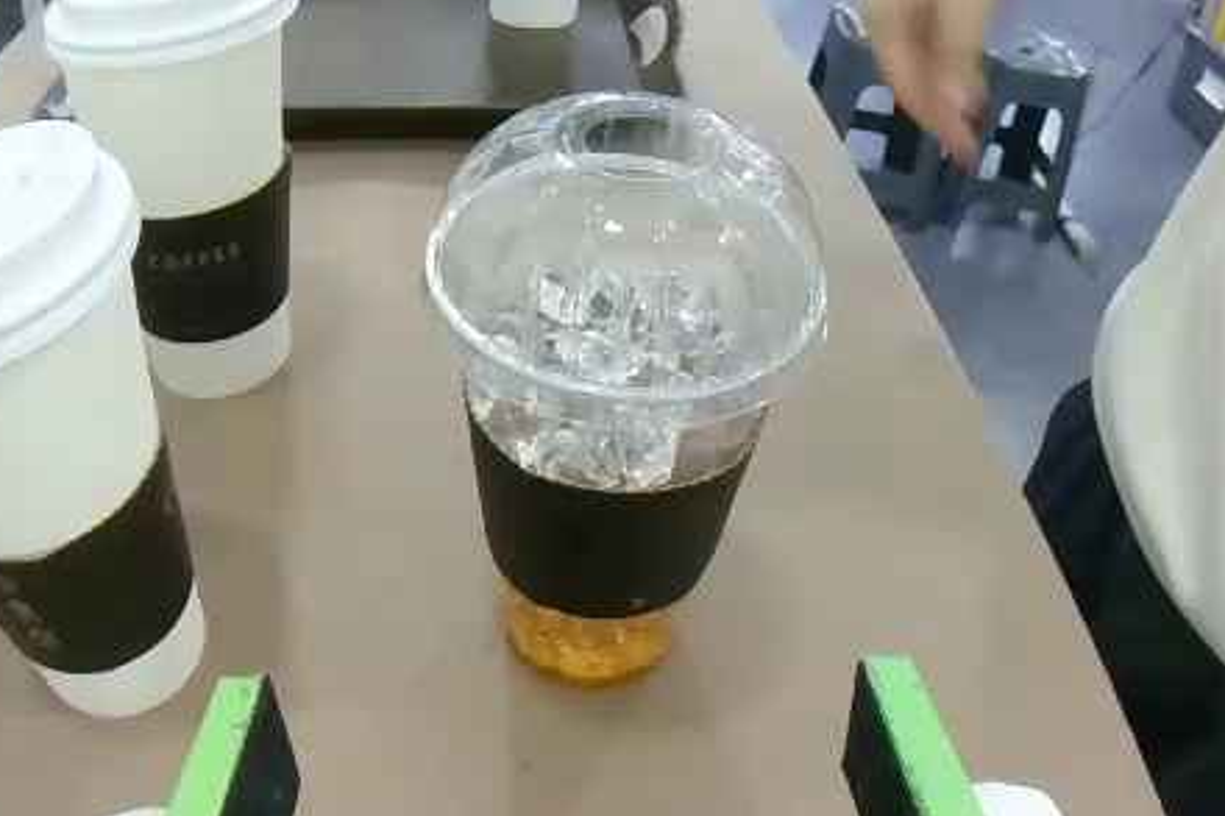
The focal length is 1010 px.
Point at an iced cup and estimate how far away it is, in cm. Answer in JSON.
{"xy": [625, 282], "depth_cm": 20.2}
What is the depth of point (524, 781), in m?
0.28
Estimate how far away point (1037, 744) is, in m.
0.30
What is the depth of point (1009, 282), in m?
2.10
